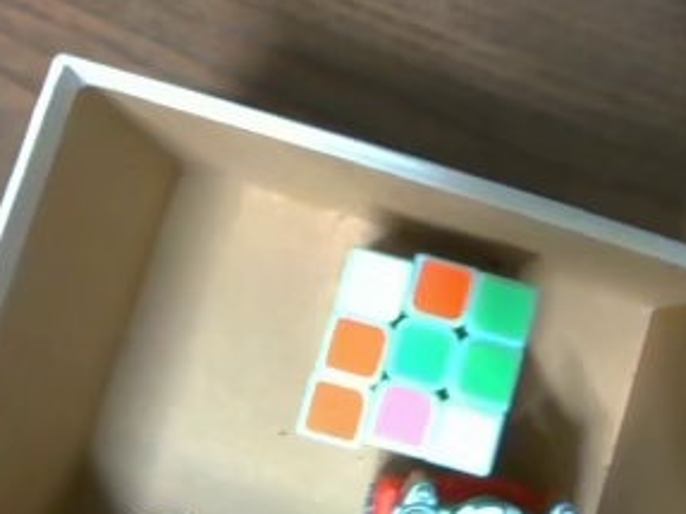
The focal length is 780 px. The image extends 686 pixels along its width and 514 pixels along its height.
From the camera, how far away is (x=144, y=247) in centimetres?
27.7

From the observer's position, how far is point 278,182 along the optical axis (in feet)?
0.881

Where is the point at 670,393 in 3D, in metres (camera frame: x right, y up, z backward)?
(0.100, -0.042, -0.226)

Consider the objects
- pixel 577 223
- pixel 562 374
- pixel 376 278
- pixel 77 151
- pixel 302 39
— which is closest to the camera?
pixel 577 223

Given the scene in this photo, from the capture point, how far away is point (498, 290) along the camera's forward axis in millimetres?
219

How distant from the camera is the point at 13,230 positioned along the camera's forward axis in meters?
0.188

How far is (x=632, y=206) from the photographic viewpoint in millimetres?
278

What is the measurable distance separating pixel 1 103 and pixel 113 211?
0.091 meters

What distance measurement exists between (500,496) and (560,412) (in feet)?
0.191

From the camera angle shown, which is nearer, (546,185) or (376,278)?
(376,278)

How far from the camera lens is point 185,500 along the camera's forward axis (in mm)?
275

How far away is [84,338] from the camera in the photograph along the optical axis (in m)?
0.248

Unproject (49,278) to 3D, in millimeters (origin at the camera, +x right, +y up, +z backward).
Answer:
(-75, -6, -209)

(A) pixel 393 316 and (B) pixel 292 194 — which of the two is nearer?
(A) pixel 393 316

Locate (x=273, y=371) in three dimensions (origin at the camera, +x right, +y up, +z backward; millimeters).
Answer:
(-24, -41, -278)

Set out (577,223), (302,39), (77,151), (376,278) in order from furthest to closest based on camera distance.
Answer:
(302,39) > (376,278) > (77,151) > (577,223)

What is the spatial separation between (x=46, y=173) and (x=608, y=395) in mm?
194

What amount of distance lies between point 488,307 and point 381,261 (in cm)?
3.4

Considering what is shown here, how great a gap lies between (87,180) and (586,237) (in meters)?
0.131

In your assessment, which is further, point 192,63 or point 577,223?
point 192,63

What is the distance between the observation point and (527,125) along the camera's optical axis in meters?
0.284

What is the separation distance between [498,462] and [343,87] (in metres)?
0.147

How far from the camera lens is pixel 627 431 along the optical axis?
0.258 meters
